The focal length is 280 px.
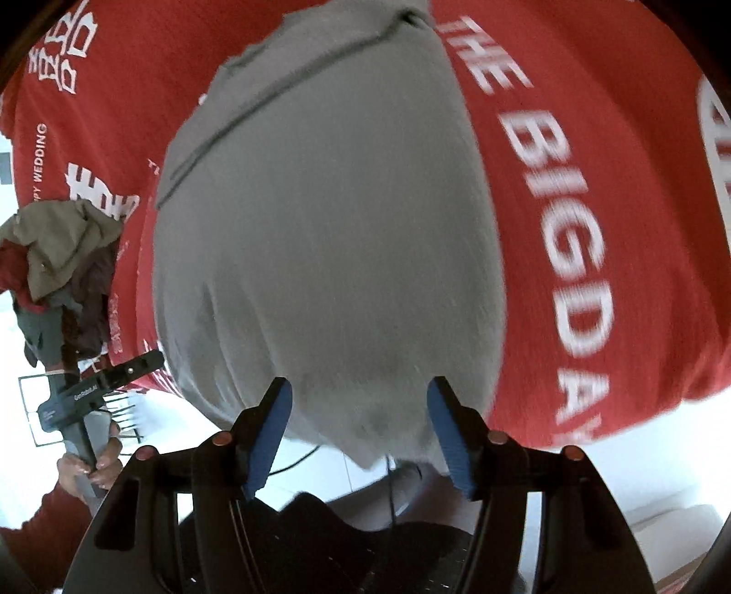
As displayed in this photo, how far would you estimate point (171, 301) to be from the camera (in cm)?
28.8

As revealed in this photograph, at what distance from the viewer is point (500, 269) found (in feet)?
0.40

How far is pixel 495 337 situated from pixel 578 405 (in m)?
0.06

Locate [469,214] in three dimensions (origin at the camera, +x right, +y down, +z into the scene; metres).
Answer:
(0.054, -0.048, 0.126)

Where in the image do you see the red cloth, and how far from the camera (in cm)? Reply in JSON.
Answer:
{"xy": [570, 136], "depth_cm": 9.5}

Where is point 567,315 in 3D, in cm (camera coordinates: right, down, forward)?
(9.8, 0.2, 10.7)

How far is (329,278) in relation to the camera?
0.17m

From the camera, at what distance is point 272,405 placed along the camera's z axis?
9.5 centimetres

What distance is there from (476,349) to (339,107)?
17.9 cm

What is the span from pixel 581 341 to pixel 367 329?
0.12m

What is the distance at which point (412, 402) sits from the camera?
0.506 ft

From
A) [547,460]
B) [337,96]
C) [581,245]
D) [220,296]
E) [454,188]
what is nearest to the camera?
[547,460]

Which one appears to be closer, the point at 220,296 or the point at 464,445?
the point at 464,445

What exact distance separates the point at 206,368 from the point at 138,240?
53.1 centimetres

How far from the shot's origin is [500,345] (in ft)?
0.41

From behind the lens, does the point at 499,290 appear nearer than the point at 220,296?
Yes

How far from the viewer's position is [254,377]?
0.22m

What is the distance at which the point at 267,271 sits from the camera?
19.6 centimetres
